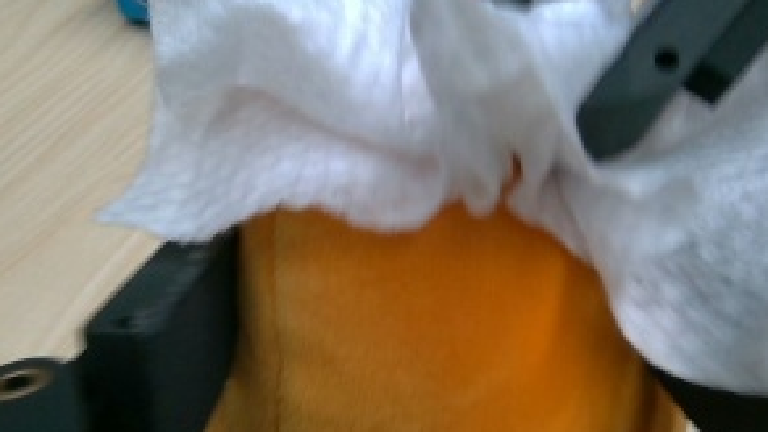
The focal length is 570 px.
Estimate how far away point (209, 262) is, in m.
0.079
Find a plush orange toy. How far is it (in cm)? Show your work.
Location: (445, 404)
Opposite edges: (235, 368), (645, 368)
Apparent size = 645 - 235 = 410 px
Actual size ≈ 6.0 cm
Distance from the camera = focal length * actual size / apparent size = 570 * 6.0 / 410 = 8.3 cm
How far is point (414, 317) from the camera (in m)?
0.089
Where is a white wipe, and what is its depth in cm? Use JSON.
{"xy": [361, 88], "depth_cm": 7.8}
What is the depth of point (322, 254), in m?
0.090
